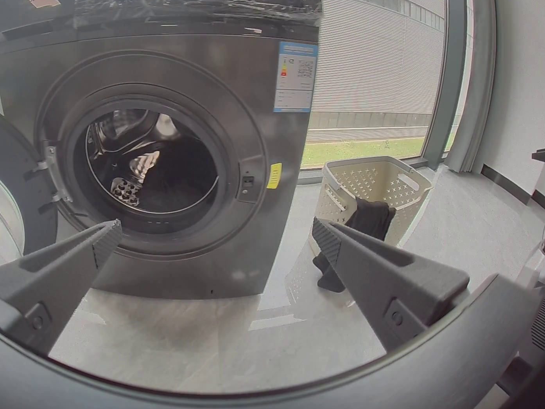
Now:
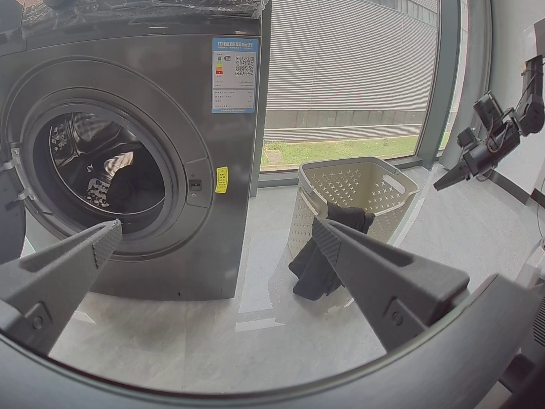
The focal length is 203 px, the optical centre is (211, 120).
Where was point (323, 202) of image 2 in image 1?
[351, 198]
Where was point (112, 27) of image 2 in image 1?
[182, 23]
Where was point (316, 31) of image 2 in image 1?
[334, 35]
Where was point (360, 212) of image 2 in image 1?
[385, 206]
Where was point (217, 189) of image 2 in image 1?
[269, 185]
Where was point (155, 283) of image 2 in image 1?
[190, 282]
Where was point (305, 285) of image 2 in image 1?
[330, 279]
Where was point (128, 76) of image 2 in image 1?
[195, 73]
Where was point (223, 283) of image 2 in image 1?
[256, 278]
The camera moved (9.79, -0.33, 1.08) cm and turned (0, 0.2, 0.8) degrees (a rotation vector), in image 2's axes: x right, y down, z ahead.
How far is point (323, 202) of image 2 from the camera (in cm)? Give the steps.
In image 1: (351, 198)
Lens distortion: too large to triangulate
Depth ~ 46.0 cm
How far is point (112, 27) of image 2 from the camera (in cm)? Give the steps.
In image 1: (182, 23)
Lens distortion: too large to triangulate
Depth ~ 25.5 cm
